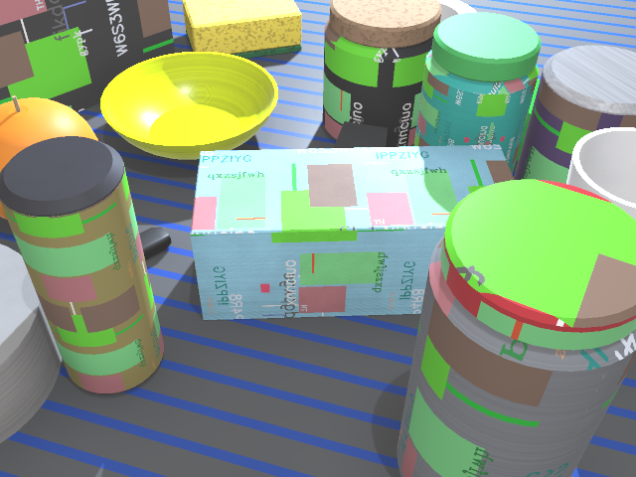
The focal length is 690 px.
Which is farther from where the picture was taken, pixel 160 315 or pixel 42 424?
pixel 160 315

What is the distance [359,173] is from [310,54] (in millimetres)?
279

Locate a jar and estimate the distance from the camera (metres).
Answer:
(525, 331), 0.218 metres

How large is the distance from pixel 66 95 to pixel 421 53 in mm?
281

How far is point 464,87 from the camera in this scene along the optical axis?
40.1 centimetres

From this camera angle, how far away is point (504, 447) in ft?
0.840

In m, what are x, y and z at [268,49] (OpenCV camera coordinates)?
(-0.045, -0.173, 0.631)

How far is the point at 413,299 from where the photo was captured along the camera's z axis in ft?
1.316

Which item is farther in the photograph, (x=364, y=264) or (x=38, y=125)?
(x=38, y=125)

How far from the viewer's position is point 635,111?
378mm

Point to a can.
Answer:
(84, 259)

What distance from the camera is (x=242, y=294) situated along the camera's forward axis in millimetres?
390

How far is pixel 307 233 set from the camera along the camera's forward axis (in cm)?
36.0

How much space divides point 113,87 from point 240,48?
0.455 feet

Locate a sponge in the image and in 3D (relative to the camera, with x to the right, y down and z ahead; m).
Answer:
[242, 27], at (-0.066, -0.186, 0.608)

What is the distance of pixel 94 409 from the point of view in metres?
0.360

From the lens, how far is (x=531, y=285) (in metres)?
0.221

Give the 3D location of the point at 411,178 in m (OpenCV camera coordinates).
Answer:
(0.053, -0.034, 0.392)

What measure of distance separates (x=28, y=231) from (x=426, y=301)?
0.540 feet

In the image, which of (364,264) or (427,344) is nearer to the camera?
(427,344)
